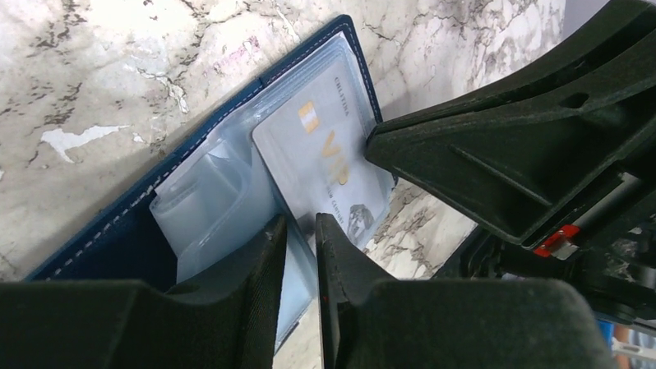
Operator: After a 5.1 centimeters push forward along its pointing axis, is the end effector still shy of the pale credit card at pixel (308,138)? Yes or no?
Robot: No
